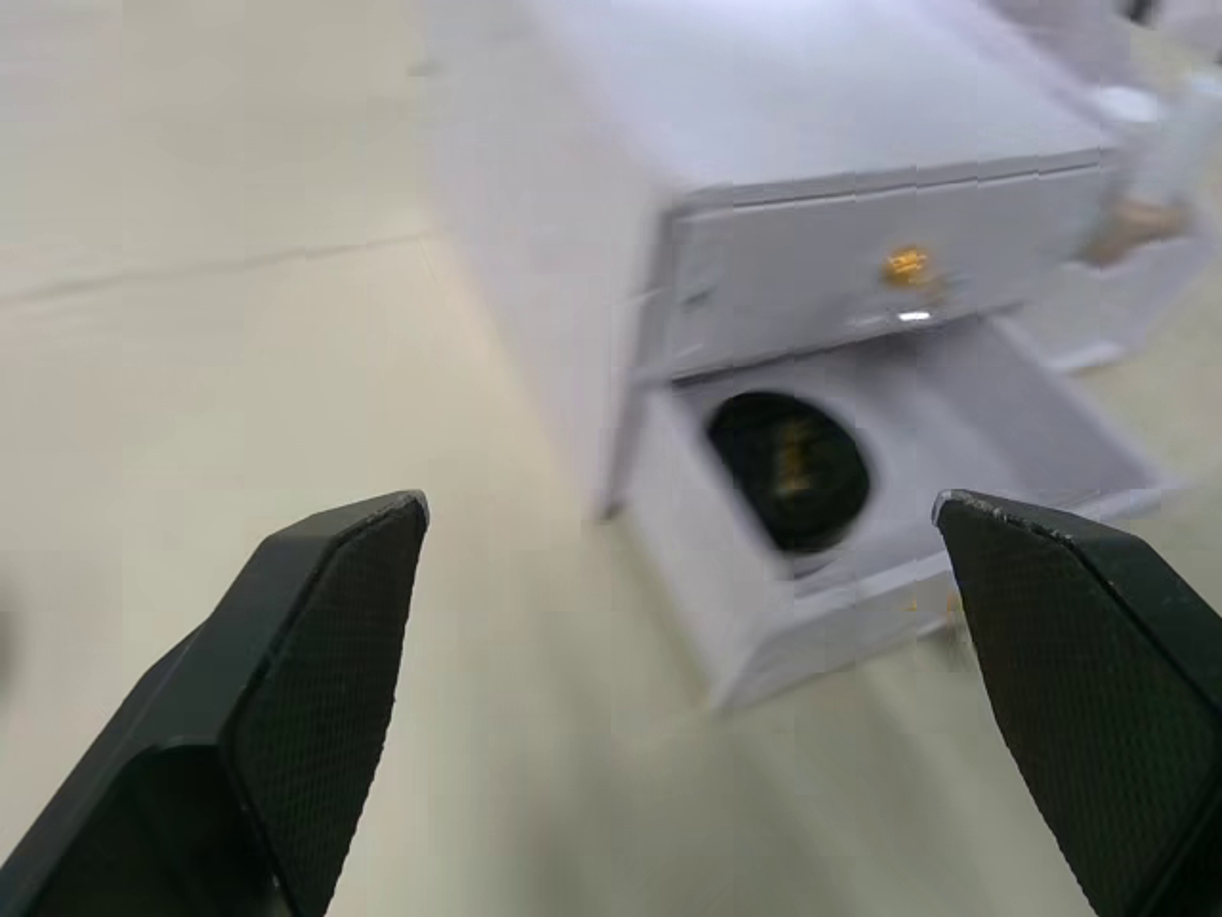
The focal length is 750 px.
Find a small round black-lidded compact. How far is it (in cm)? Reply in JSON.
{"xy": [795, 463], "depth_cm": 21.2}
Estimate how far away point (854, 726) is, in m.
0.214
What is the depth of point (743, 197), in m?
0.167
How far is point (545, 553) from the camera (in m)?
0.240
